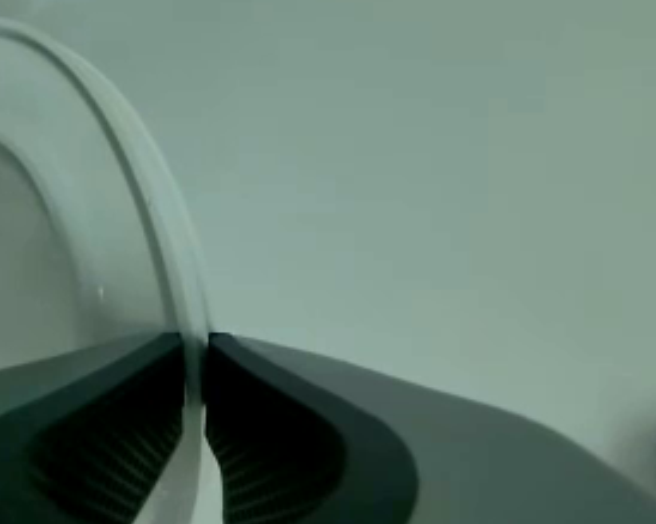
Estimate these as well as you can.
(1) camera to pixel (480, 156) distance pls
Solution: Around 28.3 centimeters
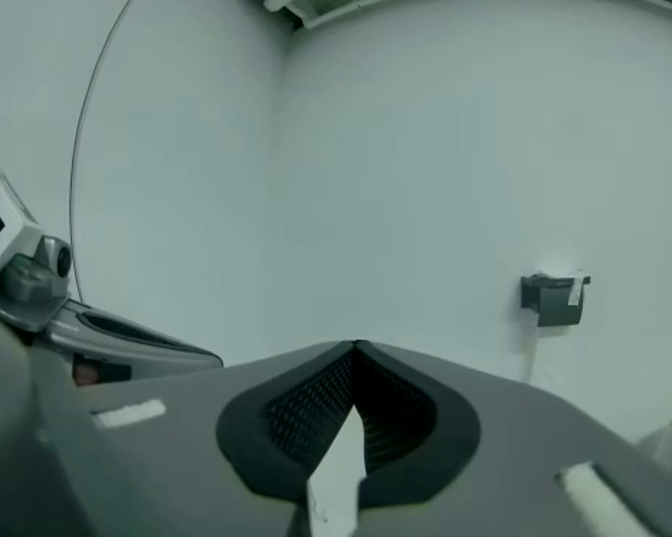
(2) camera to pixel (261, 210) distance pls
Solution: Around 99.1 centimeters
